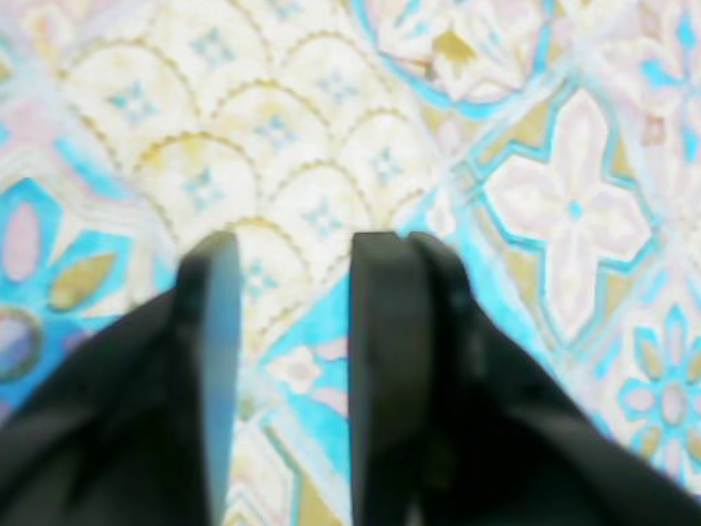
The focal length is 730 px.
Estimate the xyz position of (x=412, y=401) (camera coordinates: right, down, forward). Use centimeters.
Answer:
(0.8, 1.7, 9.0)

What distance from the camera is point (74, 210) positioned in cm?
17.7

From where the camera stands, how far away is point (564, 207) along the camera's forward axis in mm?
269

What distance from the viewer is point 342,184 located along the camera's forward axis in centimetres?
22.0

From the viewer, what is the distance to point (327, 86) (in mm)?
221

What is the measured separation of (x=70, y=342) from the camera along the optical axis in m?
0.172

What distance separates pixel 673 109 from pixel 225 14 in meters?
0.196

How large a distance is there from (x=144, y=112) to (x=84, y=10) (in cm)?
2.8

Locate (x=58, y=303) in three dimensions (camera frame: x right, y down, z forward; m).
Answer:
(-0.070, 0.010, 0.172)

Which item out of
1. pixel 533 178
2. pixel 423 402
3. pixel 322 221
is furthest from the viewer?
pixel 533 178

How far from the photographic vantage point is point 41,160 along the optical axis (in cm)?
17.4

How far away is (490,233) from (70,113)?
0.137 metres

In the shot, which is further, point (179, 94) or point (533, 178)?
point (533, 178)

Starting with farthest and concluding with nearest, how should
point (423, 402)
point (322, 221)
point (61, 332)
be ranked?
point (322, 221), point (61, 332), point (423, 402)

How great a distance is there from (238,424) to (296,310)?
0.036 m

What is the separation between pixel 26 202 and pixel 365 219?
3.78 inches

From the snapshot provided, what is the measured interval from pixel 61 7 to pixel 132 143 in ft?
0.118

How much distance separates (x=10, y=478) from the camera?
0.068 m

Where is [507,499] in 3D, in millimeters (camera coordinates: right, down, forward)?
(18, 28, 84)

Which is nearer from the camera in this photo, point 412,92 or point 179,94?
point 179,94

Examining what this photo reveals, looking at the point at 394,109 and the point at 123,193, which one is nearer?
the point at 123,193

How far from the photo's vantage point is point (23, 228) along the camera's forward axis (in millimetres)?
170

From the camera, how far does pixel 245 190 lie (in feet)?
0.664
